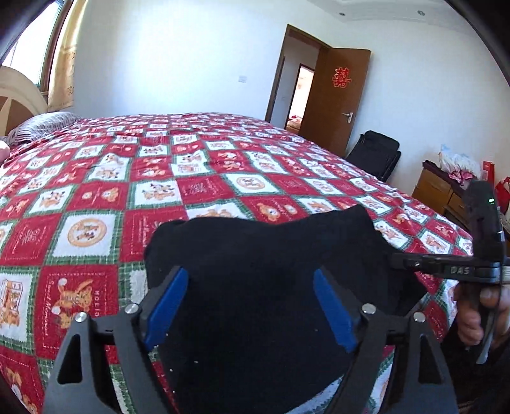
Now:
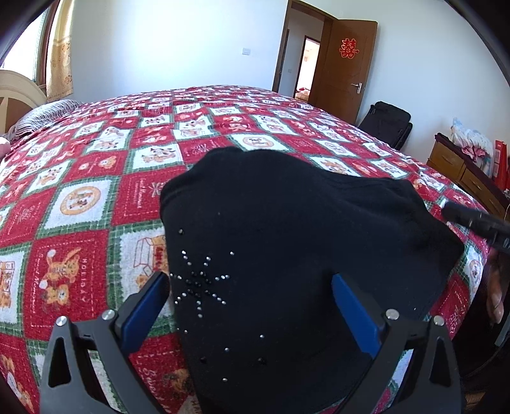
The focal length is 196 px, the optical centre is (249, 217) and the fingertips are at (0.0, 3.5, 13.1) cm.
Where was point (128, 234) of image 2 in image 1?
[137, 271]
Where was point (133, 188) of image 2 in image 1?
[137, 226]
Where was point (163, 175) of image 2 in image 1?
[164, 215]
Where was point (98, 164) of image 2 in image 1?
[102, 196]
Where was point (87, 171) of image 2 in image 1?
[91, 202]
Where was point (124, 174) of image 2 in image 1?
[127, 209]
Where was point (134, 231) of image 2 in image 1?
[142, 269]
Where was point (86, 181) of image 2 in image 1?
[91, 213]
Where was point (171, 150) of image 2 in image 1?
[169, 187]
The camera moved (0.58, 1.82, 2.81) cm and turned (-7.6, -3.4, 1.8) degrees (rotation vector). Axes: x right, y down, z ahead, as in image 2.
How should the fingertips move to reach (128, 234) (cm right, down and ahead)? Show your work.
Same point in image 1: (137, 271)
Lens distortion: significant, but it mostly cancels in the depth
Without the rotation = (137, 271) rotated by (7.6, 3.4, -1.8) degrees = (156, 246)
Shift in x = 156 − 128 = 28 px
Pixels from centre = 156 − 249 = -93 px
Depth = (focal length × move right − pixels from centre × move ahead) / shift = (196 × 0.58 − (-93) × 2.81) / 28 = (113.68 − (-261.33)) / 28 = 375.01 / 28 = 13.4 cm
Right of the camera ≈ -9.6 cm
Down from the camera ≈ 1.3 cm
Offset = (right, down, depth) − fingertips = (-9.6, 1.3, 13.4) − (0.0, 3.5, 13.1) = (-9.6, -2.2, 0.3) cm
Between the fingers? no
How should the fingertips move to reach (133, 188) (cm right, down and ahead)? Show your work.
Same point in image 1: (137, 226)
Lens distortion: too large to triangulate
Depth by eye ≈ 18.6 cm
Right of the camera ≈ -12.7 cm
Down from the camera ≈ -3.2 cm
Offset = (right, down, depth) − fingertips = (-12.7, -3.2, 18.6) − (0.0, 3.5, 13.1) = (-12.7, -6.7, 5.5) cm
Between the fingers? no
